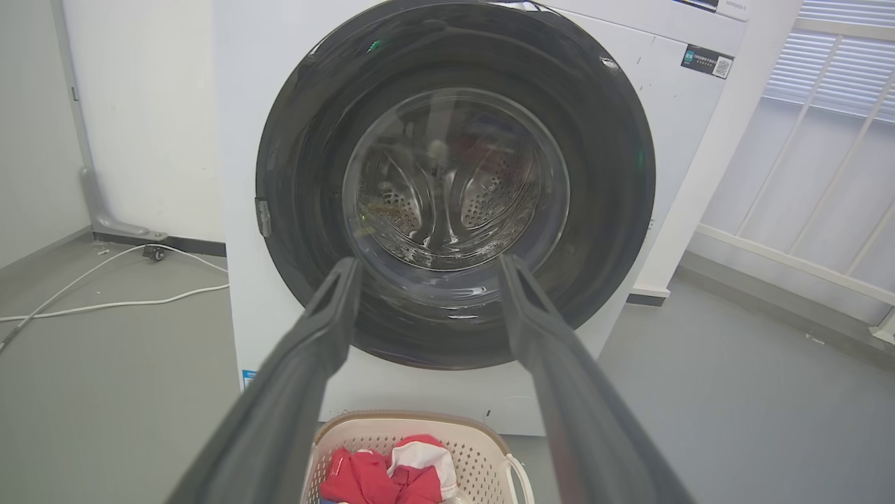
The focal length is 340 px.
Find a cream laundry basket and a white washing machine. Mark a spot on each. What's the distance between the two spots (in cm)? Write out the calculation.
Cream laundry basket: pixel (365, 429), depth ≈ 53.5 cm
White washing machine: pixel (455, 131), depth ≈ 43.6 cm
Difference across the image ≈ 45.8 cm
Depth difference = 53.5 - 43.6 = 9.9 cm
Total distance = √(difference across the image² + depth difference²) = √(45.8² + 9.9²) = 46.9 cm
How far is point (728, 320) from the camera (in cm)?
131.0
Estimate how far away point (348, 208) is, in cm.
47.4
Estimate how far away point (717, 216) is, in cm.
165.4
